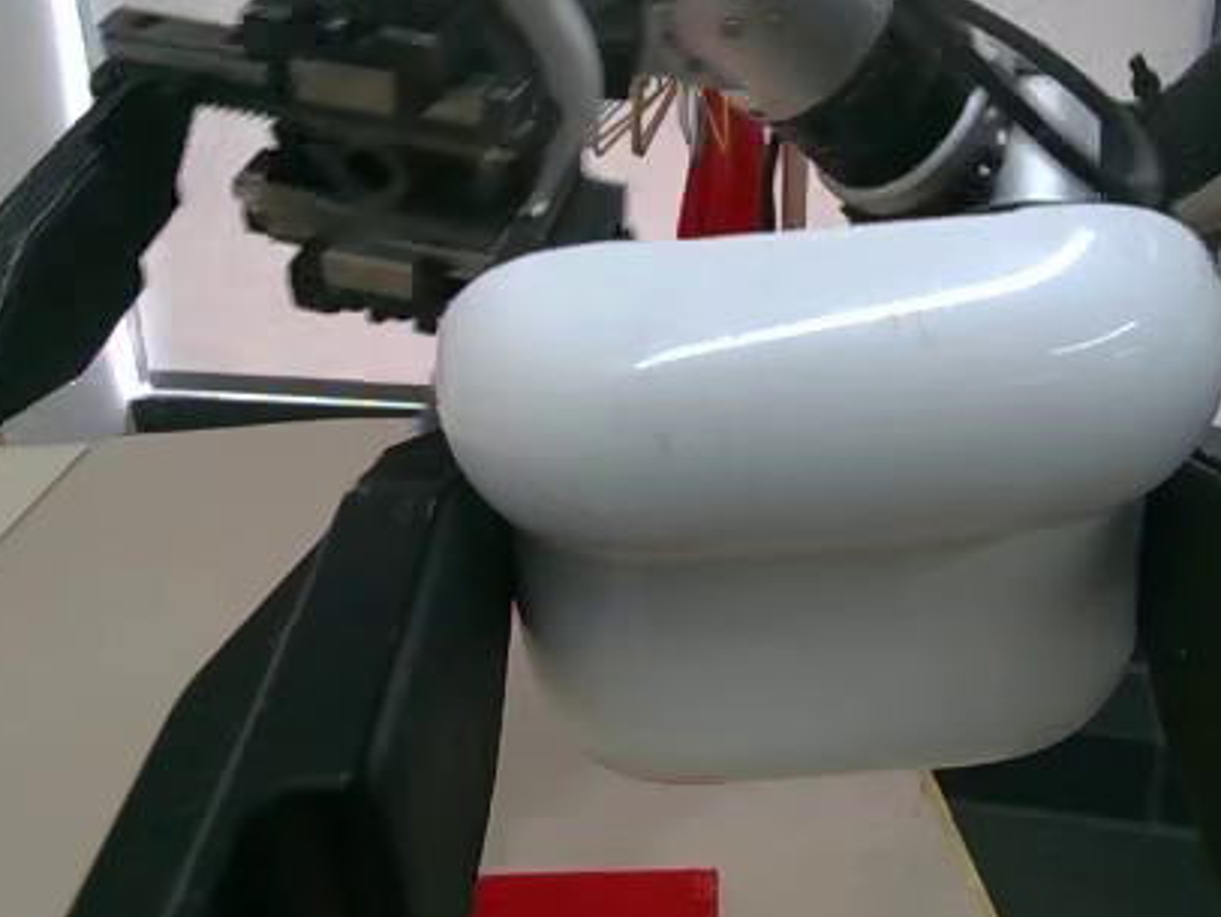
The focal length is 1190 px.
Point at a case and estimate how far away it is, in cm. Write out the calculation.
Location: (840, 416)
Edges: (517, 529), (1173, 471)
Span in the image = sqrt((1173 - 517)^2 + (529 - 471)^2) = 659 px
Physical span ≈ 4.5 cm
Depth = focal length * physical span / span in the image = 1190 * 4.5 / 659 = 8.1 cm
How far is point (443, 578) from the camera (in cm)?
7.6
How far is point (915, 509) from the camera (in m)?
0.079
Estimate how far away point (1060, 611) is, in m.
0.090
